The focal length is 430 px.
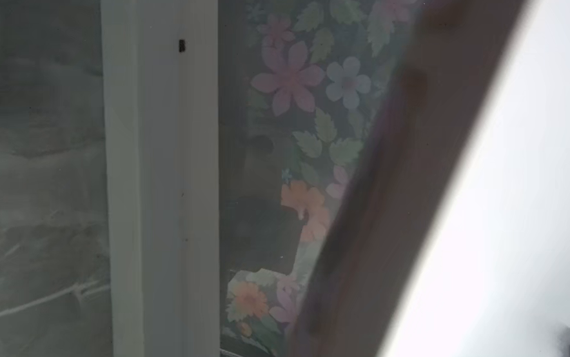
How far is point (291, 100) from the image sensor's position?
0.246 m

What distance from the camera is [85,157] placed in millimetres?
163

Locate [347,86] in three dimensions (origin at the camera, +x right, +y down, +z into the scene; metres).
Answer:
(0.040, -0.057, 0.284)

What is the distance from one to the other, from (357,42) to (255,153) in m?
0.112

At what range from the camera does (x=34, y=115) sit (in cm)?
14.8

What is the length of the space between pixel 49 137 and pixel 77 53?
3.0 cm

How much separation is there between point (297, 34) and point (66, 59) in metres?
0.128

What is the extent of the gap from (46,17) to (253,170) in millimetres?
118

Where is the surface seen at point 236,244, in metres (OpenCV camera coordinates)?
(-0.026, 0.033, 0.229)

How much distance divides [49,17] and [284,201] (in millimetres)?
149

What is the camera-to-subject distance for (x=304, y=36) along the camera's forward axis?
0.246m

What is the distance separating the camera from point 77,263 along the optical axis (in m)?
0.167

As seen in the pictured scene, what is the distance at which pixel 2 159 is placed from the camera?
0.143m

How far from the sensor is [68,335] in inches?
6.62

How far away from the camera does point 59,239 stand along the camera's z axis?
0.160m

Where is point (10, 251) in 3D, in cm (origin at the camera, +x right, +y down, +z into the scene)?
(-9.6, 2.4, 14.8)

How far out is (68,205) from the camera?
161mm
